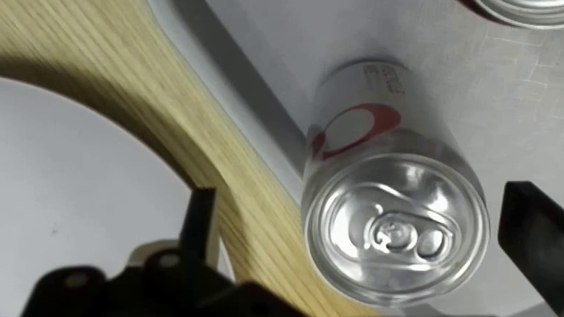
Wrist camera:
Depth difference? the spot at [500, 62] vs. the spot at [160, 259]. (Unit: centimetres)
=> 12.6
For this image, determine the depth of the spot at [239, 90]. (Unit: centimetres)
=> 24.1
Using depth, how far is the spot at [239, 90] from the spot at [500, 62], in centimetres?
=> 11.8
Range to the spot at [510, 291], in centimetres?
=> 29.2
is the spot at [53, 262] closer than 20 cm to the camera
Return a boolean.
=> False
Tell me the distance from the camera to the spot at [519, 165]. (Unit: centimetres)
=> 26.0
